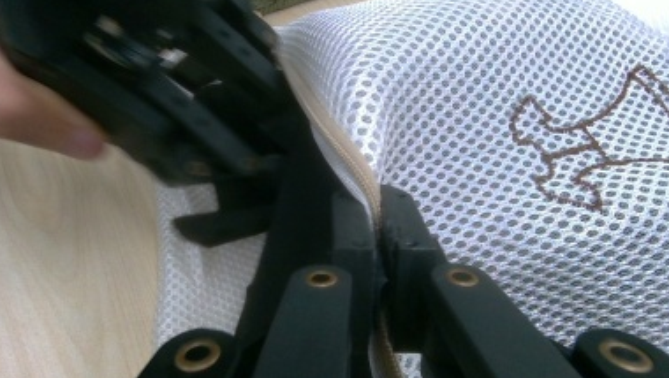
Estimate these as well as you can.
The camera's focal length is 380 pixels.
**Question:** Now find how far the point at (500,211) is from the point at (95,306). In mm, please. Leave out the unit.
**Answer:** 187

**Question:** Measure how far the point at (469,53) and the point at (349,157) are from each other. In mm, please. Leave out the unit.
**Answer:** 77

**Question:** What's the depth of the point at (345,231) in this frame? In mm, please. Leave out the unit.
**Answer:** 87

